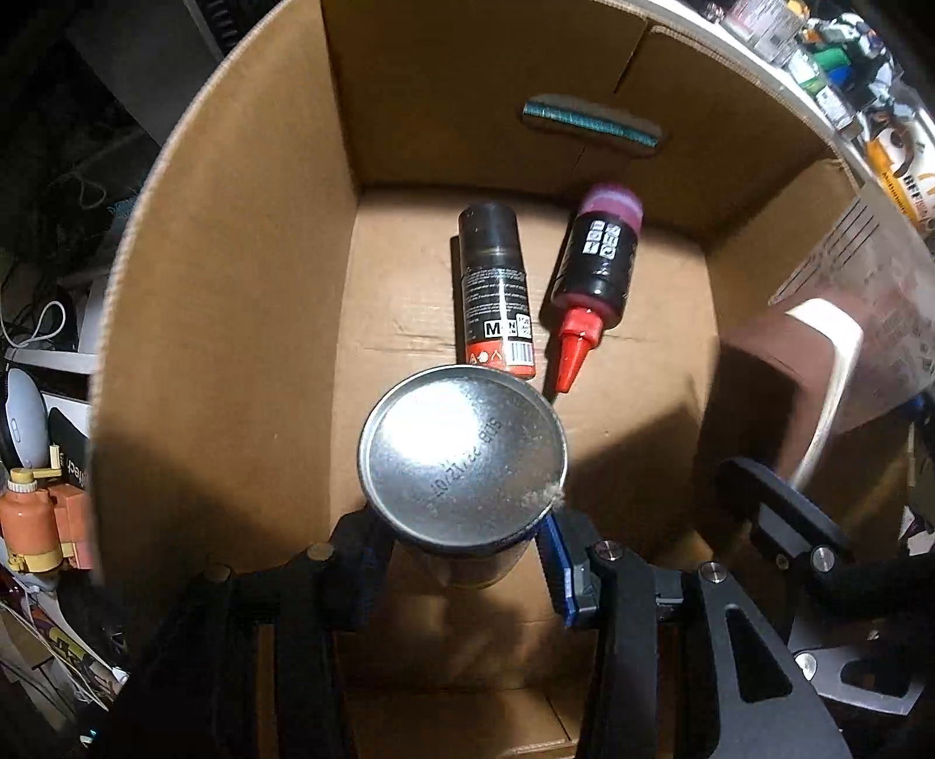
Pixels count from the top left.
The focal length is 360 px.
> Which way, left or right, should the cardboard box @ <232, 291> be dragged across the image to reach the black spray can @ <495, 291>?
right
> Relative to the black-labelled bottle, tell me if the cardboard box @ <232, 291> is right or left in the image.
left
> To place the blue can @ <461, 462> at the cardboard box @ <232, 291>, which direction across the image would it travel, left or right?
left
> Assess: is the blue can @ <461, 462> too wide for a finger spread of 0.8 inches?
yep
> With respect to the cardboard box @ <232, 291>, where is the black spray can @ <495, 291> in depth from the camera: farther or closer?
farther
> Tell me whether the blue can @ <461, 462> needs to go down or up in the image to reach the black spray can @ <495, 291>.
up
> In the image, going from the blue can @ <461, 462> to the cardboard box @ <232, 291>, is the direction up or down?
up
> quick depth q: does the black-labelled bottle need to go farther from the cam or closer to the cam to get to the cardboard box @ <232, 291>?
closer
